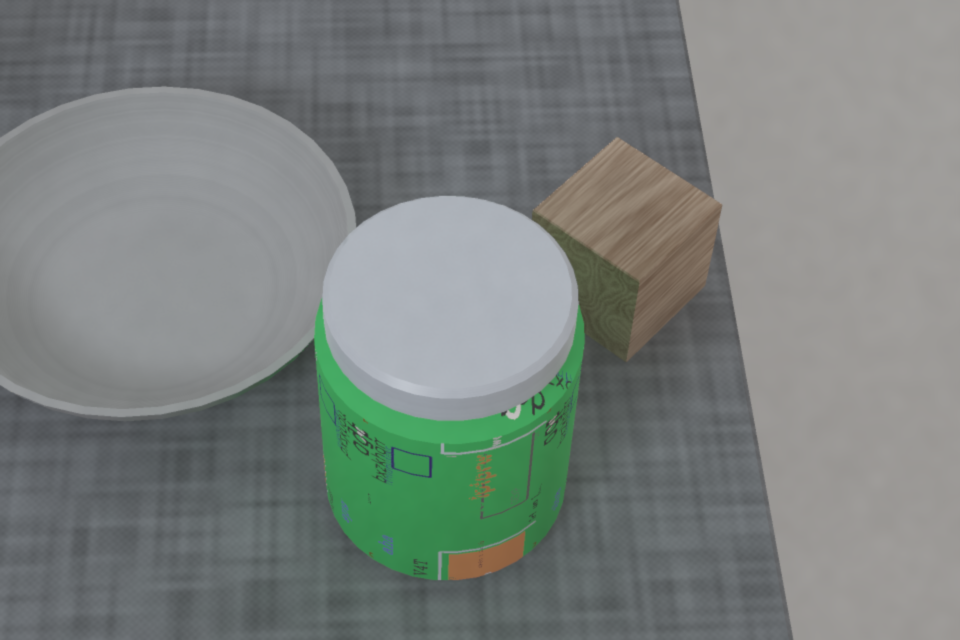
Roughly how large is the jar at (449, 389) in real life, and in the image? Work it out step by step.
Actual size ≈ 12.3 cm
Endpoints: (449, 196), (449, 579)
Size in the image = 579 − 196 = 383 px
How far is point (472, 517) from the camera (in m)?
0.52
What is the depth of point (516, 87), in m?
0.69
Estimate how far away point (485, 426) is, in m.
0.49
